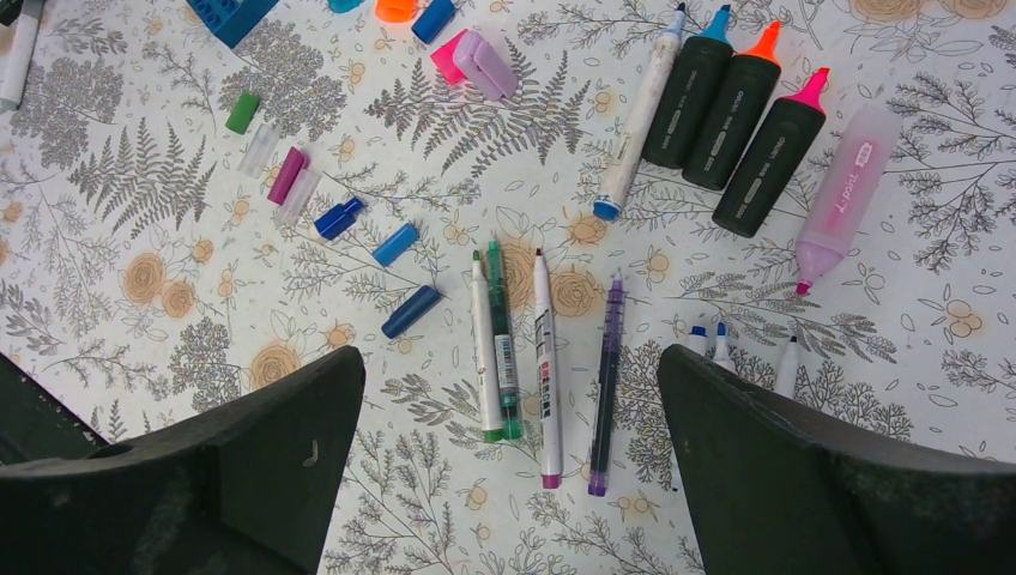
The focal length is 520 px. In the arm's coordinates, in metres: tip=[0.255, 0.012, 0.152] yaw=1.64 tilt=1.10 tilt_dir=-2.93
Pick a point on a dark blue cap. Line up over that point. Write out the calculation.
Dark blue cap: pixel (424, 298)
Going straight down, the gripper lands at: (585, 379)
Offset right in the image ≈ -0.095 m
Offset up in the image ≈ 0.049 m
Image right, in the arm's axes = (cos(yaw), sin(yaw)) = (cos(1.64), sin(1.64)) = (-0.069, 0.998)
Image up, in the arm's axes = (-sin(yaw), cos(yaw)) = (-0.998, -0.069)
Move = offset right * image right + offset up * image up = -0.095 * (-0.069, 0.998) + 0.049 * (-0.998, -0.069) = (-0.042, -0.098) m
Target = tip + move = (0.255, 0.012) + (-0.042, -0.098) = (0.213, -0.086) m
Distance to move = sqrt((-0.042)^2 + (-0.098)^2) = 0.107 m
Lined up to begin with (within 0.02 m)? 0.107 >= 0.02, so no
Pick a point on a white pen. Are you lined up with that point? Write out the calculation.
White pen: pixel (551, 467)
Going straight down, the gripper lands at: (585, 379)
Offset right in the image ≈ -0.018 m
Offset up in the image ≈ -0.047 m
Image right, in the arm's axes = (cos(yaw), sin(yaw)) = (cos(1.64), sin(1.64)) = (-0.069, 0.998)
Image up, in the arm's axes = (-sin(yaw), cos(yaw)) = (-0.998, -0.069)
Move = offset right * image right + offset up * image up = -0.018 * (-0.069, 0.998) + (-0.047) * (-0.998, -0.069) = (0.048, -0.015) m
Target = tip + move = (0.255, 0.012) + (0.048, -0.015) = (0.303, -0.003) m
Distance to move = sqrt(0.048^2 + (-0.015)^2) = 0.050 m
Lined up (within 0.02 m)? 0.050 >= 0.02, so no
